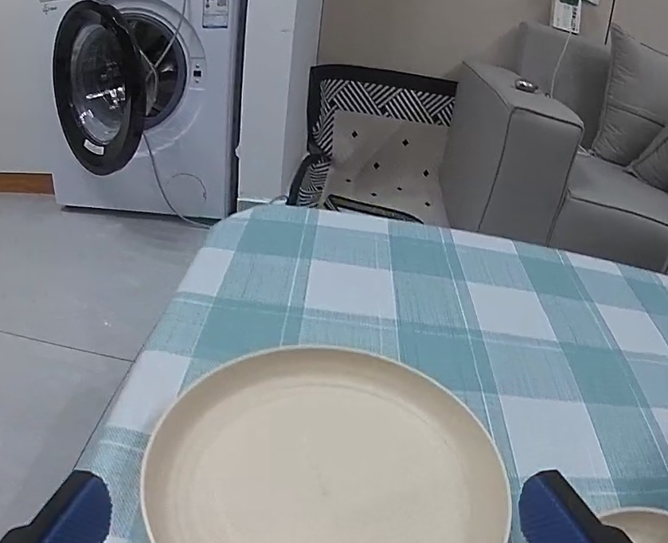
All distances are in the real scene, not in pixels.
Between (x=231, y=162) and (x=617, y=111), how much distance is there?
48.73 inches

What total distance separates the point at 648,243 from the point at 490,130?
494 mm

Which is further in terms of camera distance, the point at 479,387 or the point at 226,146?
the point at 226,146

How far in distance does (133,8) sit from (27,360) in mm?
925

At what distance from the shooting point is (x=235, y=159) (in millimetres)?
1375

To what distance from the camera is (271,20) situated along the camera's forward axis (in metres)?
1.149

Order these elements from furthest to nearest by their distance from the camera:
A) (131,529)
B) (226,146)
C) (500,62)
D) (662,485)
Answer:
(500,62) → (226,146) → (662,485) → (131,529)

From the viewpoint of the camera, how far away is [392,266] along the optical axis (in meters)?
0.472

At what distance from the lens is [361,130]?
1808 millimetres

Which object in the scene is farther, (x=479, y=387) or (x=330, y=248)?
(x=330, y=248)

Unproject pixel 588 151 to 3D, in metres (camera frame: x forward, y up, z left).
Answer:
(1.438, 0.419, -0.843)

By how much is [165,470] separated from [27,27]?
1608mm

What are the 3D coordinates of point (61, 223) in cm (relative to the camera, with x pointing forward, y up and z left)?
(139.1, 17.6, 86.7)

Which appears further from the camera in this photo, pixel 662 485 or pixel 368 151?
pixel 368 151

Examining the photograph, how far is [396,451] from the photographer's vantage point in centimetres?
27.9

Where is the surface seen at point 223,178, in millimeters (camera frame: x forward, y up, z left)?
(1363, 271, 314)

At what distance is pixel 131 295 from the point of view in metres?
1.132

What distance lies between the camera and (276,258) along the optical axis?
0.460m

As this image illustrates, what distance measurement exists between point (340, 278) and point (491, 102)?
2.984 feet

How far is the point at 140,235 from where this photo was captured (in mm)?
1373

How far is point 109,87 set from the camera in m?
1.182

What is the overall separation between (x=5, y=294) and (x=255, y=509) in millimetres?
1176

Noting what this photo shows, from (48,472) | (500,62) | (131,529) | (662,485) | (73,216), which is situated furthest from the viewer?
(500,62)
